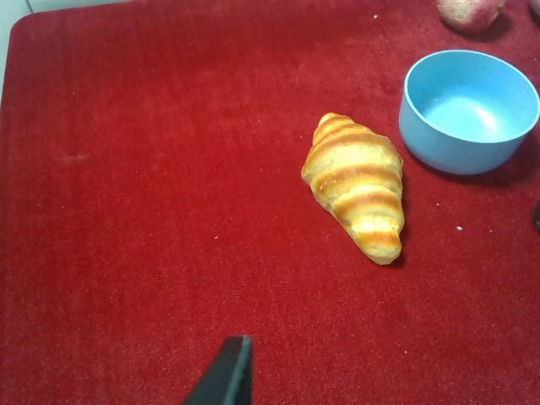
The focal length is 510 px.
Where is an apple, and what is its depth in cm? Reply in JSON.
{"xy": [467, 16], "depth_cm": 52.4}
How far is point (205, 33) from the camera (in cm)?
53.2
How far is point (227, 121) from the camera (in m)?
0.461
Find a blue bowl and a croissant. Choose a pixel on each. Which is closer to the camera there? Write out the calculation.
Blue bowl: at (469, 109), depth ≈ 46.1 cm
Croissant: at (353, 166), depth ≈ 38.1 cm
Depths: 38.1 < 46.1
Closer to the camera: croissant
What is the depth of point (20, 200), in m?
0.408
